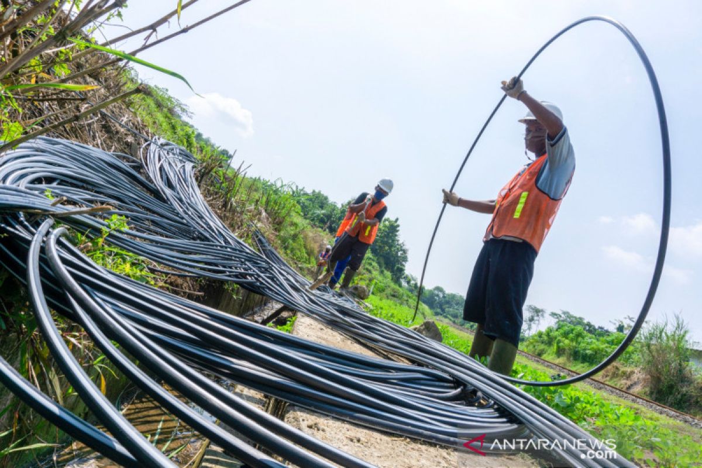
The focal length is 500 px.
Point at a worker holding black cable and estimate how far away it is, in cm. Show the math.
Location: (516, 232)
Opposite edges: (489, 367), (546, 102)
Span in the image = √((546 − 489)² + (367 − 102)²) = 271 px
Actual span ≈ 159.7 cm
Distance from the camera = focal length × actual span ÷ span in the image = 500 × 159.7 ÷ 271 = 294.6 cm
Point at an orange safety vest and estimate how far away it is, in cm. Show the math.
Location: (523, 208)
Opposite edges: (513, 236), (544, 154)
Span in the image = √((544 − 513)² + (236 − 154)²) = 88 px
Actual span ≈ 52.0 cm
Distance from the camera = focal length × actual span ÷ span in the image = 500 × 52.0 ÷ 88 = 295.5 cm
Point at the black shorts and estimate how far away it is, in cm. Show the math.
Location: (499, 288)
Opposite edges: (491, 337), (508, 241)
Span in the image = √((508 − 491)² + (337 − 241)²) = 97 px
Actual span ≈ 57.0 cm
Distance from the camera = focal length × actual span ÷ span in the image = 500 × 57.0 ÷ 97 = 293.8 cm
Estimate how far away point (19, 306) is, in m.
1.632
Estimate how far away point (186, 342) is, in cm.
145.6
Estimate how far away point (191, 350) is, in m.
1.430
